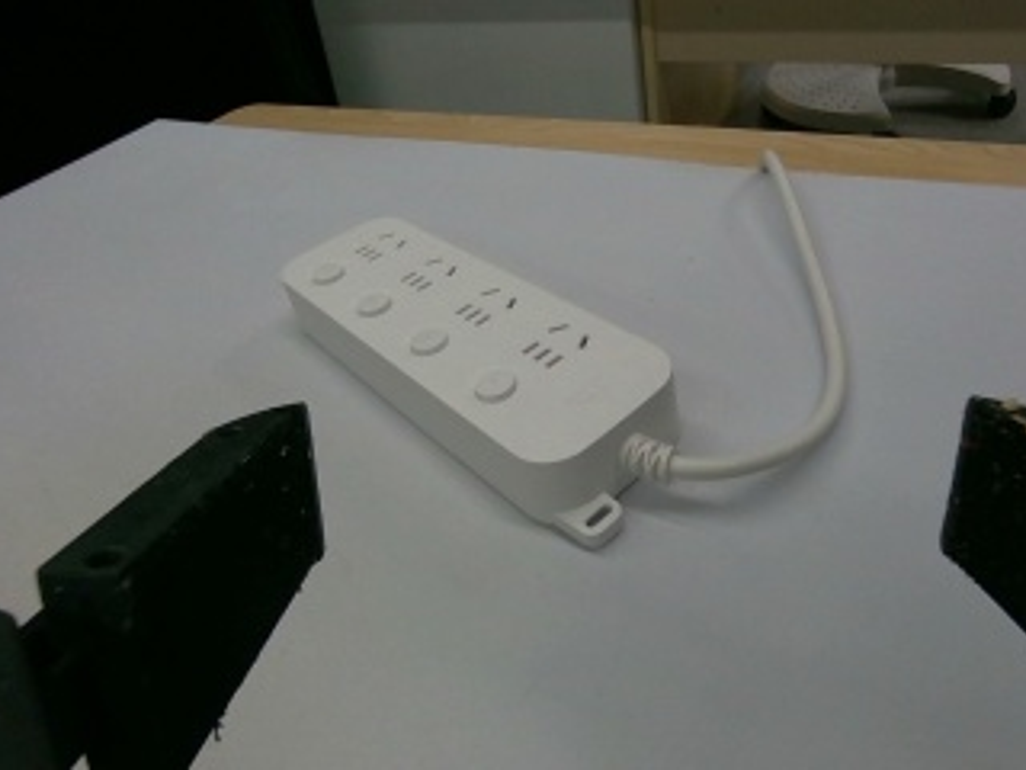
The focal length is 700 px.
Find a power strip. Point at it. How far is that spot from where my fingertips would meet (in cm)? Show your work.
Where the fingertips would meet: pixel (617, 438), depth ≈ 11.2 cm
Power strip: pixel (527, 383), depth ≈ 24.5 cm
Ahead = object depth − fingertip depth = 24.5 − 11.2 = 13.3 cm
Right of the fingertips ≈ -2.1 cm
Down from the fingertips ≈ -1.0 cm
Distance = √(ahead² + right² + down²) = √(13.3² + (-2.1)² + (-1.0)²) = 13.5 cm
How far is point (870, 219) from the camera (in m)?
0.35
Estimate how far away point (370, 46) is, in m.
1.53
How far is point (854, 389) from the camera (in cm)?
26.4
